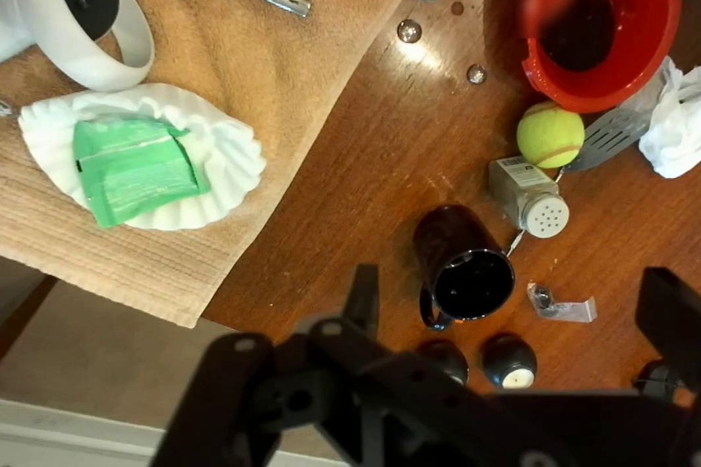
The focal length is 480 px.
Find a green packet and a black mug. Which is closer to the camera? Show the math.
Green packet: pixel (138, 173), depth ≈ 40.1 cm
Black mug: pixel (451, 240), depth ≈ 46.3 cm
Compare the depths: 40.1 < 46.3
Closer: green packet
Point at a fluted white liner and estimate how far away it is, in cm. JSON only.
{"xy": [232, 155], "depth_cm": 42.4}
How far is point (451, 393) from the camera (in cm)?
8.6
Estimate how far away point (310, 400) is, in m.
0.12
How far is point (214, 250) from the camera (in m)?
0.49
